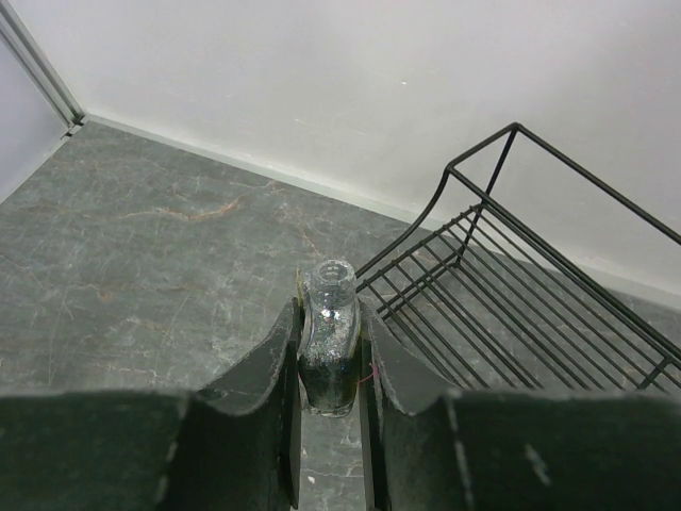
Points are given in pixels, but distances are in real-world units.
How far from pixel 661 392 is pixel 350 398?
51.0 cm

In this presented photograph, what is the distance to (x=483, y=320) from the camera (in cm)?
51.8

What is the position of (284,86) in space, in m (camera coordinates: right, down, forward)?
(-0.069, -0.217, 0.531)

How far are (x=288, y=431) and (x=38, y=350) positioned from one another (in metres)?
0.558

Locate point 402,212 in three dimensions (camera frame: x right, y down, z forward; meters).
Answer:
(0.094, -0.065, 0.611)

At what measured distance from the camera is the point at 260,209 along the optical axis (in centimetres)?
61.8

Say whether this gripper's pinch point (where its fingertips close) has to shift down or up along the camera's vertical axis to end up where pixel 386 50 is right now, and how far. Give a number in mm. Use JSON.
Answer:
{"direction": "up", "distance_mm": 239}

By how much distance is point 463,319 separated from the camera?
0.512m

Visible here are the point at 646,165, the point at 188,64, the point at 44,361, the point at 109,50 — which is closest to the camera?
the point at 646,165

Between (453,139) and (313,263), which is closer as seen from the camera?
(453,139)

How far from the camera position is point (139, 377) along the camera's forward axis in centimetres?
49.2

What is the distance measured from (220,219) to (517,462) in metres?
0.610

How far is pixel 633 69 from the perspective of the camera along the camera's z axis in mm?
362

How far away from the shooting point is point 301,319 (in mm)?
133

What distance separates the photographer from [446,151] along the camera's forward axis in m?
0.514

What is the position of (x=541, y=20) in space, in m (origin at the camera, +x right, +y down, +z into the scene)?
(0.177, -0.206, 0.360)

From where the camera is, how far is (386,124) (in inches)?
20.25

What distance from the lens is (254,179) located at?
0.649 m

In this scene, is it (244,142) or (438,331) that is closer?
(438,331)

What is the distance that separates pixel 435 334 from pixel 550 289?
0.171 metres

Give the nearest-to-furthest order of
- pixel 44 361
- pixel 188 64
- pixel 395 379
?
1. pixel 395 379
2. pixel 44 361
3. pixel 188 64

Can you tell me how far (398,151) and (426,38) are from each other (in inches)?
6.09

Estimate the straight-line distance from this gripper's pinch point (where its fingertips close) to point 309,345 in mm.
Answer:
34

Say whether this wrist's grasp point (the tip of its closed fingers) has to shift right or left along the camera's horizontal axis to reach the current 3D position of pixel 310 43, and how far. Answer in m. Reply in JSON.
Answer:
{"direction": "left", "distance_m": 0.030}

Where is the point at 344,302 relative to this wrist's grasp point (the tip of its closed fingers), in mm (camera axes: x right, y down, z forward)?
(4, -7, -28)

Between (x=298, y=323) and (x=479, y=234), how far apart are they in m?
0.488

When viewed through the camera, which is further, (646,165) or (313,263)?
(313,263)
